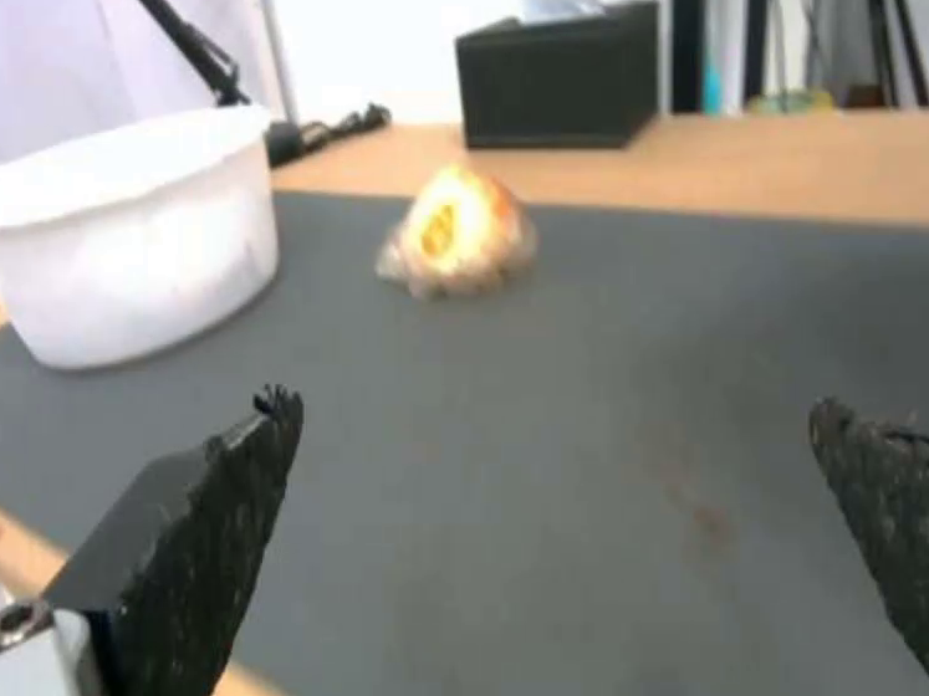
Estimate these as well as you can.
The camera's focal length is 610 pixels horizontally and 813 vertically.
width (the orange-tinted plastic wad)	3 inches.
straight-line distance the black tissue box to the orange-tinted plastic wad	12 inches.
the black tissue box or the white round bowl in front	The white round bowl.
